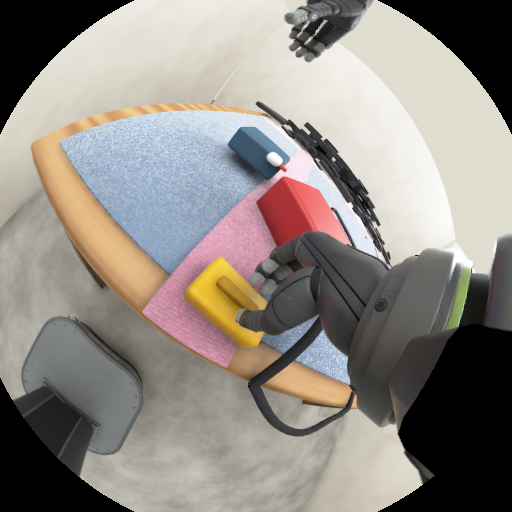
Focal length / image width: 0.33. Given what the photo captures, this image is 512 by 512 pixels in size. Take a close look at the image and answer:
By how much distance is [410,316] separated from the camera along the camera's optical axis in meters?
0.03

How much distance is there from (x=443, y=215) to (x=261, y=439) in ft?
9.15

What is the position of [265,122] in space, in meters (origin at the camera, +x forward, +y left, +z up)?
(0.717, -0.051, 0.713)

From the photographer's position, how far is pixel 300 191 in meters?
0.25

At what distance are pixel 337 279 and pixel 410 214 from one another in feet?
7.25

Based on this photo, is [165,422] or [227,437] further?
[227,437]

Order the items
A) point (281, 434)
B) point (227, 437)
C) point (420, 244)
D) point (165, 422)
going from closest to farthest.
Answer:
1. point (165, 422)
2. point (227, 437)
3. point (281, 434)
4. point (420, 244)

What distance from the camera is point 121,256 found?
0.448 ft

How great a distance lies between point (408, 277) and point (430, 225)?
244.2 centimetres

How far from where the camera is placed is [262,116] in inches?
30.03

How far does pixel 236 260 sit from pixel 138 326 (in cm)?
74.3

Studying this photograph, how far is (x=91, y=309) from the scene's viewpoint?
49.7 centimetres

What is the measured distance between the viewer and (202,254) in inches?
7.40

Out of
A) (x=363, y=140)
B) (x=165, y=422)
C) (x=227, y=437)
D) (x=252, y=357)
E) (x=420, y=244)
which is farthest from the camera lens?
(x=420, y=244)

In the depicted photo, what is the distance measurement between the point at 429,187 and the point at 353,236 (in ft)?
5.28

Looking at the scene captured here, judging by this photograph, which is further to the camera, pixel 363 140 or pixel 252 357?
pixel 363 140

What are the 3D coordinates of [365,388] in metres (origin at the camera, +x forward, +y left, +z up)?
(0.028, -0.028, -0.034)

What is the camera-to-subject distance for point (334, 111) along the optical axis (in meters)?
1.06

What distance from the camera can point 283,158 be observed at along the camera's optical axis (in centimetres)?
30.1

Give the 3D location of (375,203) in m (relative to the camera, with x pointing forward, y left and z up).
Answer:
(1.485, -1.304, 0.573)

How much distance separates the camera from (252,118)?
61.7 centimetres

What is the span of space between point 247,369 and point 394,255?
7.982 feet

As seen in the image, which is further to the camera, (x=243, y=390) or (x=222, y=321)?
(x=243, y=390)
